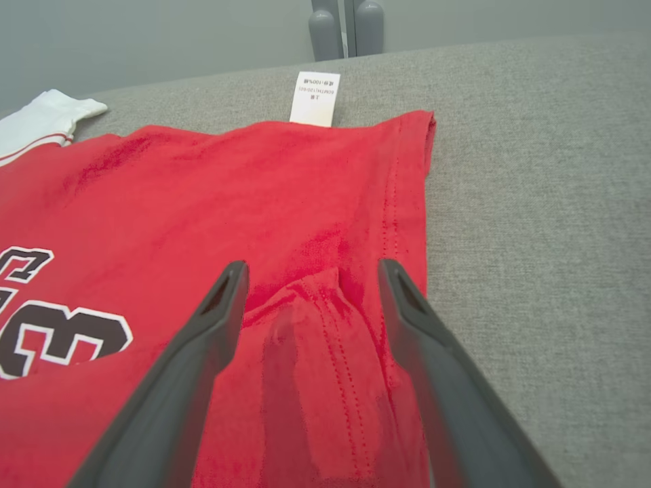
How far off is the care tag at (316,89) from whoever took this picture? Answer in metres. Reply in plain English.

From where the picture was taken, the care tag at (316,89) is about 0.201 metres away.

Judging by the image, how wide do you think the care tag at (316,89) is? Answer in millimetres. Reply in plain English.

Measured across, the care tag at (316,89) comes to 26 millimetres.

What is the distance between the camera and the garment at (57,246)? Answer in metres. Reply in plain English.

The camera is separated from the garment at (57,246) by 0.206 metres.

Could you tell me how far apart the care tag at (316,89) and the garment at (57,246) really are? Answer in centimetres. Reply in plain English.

The actual distance between the care tag at (316,89) and the garment at (57,246) is close to 18.7 centimetres.

